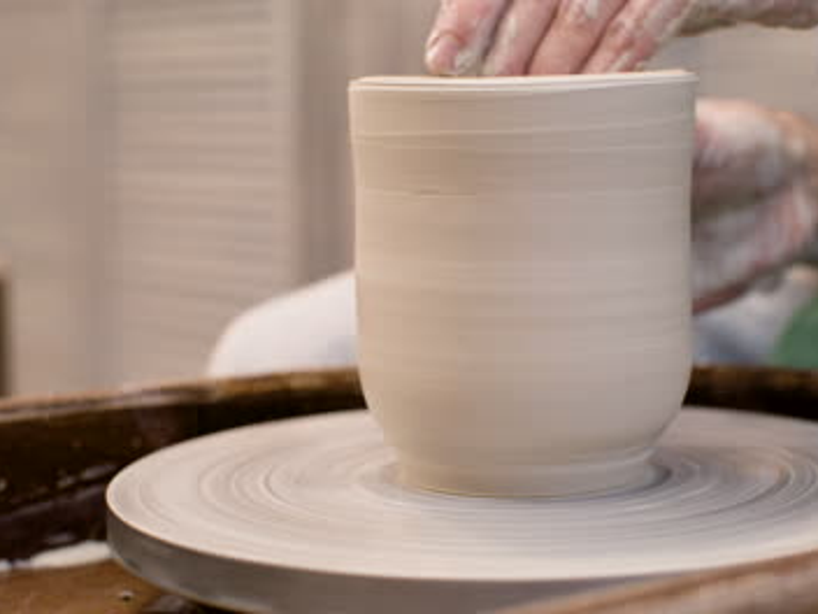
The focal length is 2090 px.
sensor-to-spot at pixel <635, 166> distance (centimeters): 74
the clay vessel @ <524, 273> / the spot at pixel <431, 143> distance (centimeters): 6
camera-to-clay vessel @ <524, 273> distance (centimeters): 74
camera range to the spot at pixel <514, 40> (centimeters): 79
